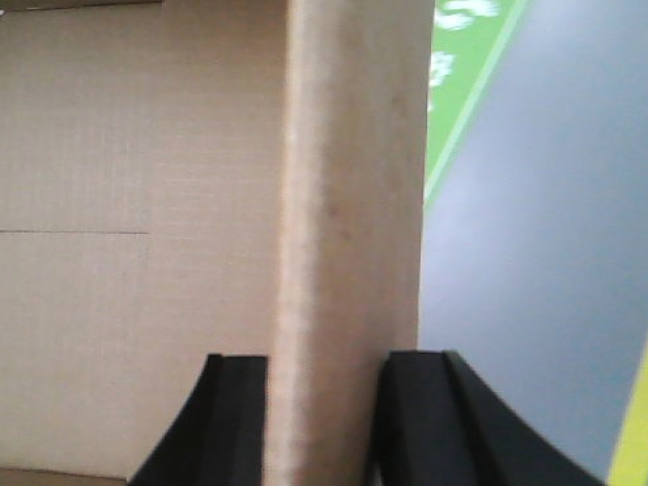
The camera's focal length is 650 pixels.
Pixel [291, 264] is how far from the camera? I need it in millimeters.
84 millimeters
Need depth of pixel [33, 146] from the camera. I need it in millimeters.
363 millimeters
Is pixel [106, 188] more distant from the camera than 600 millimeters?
Nope
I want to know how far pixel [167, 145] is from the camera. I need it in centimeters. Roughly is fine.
34 centimeters
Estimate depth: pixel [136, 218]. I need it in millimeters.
343 millimeters
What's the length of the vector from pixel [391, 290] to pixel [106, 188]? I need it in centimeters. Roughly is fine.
26 centimeters
